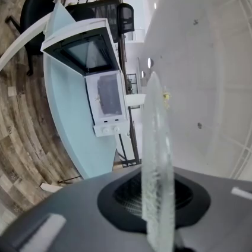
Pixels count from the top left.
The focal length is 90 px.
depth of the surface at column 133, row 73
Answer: 690.1cm
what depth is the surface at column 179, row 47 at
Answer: 254.8cm
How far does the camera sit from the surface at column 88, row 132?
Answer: 57.0cm
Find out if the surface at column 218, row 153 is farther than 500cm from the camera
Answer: no
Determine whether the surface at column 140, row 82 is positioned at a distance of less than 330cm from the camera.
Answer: no
